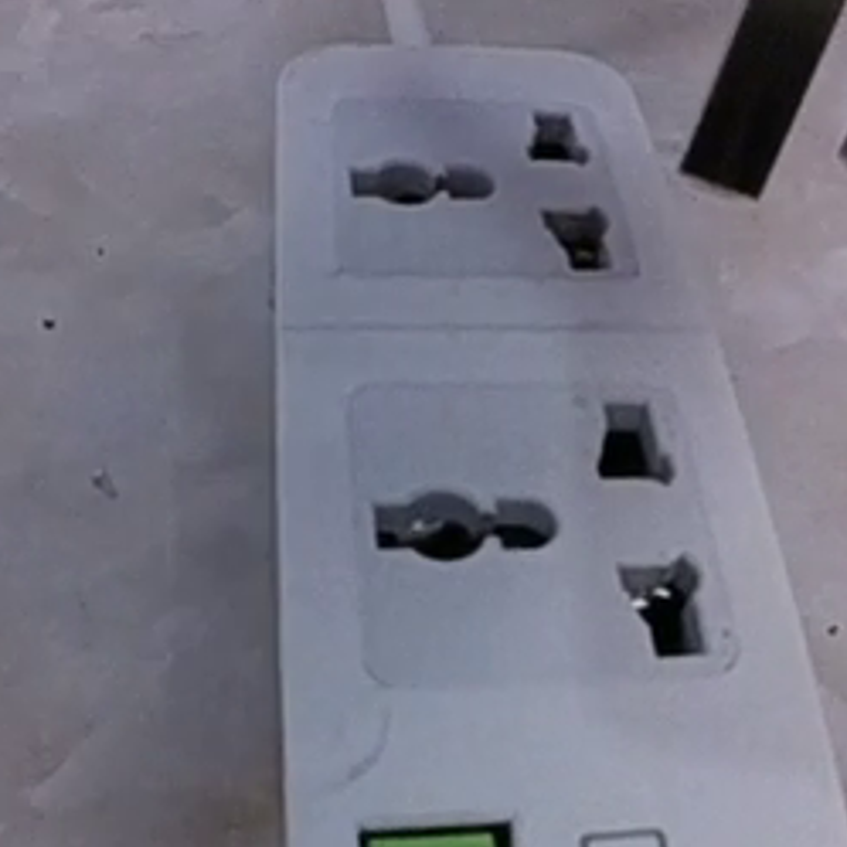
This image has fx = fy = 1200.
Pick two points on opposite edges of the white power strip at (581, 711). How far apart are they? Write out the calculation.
Physical size ≈ 4.6 cm
Edge pixels: (286, 727), (813, 699)
Size in pixels = √((813 − 286)² + (727 − 699)²) = 528 px
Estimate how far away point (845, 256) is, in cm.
18.6
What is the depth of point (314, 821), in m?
0.095
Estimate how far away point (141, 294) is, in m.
0.170
